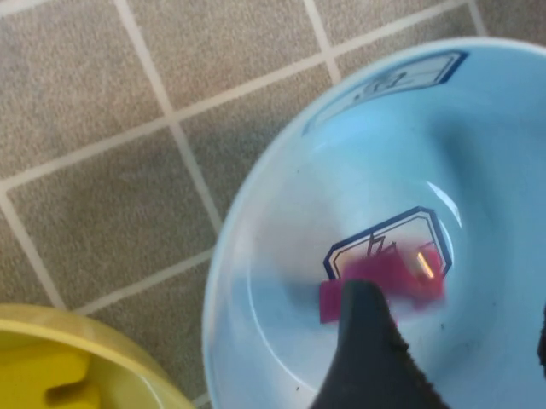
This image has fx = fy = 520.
Measured from the camera, the farther of point 342,92 and point 318,170 is point 318,170.
Relative to the camera, point 340,392 sits at a depth of 6.5 centimetres.
The straight-line distance between point 318,170 and point 342,92 is 5.0 centimetres.
As far as I can tell, point 482,162 is 15.4 centimetres from the camera.
In this image, the depth of point 227,47 is roughly 15.0 centimetres.
The distance from the camera to point 29,183 is 14.2 centimetres.
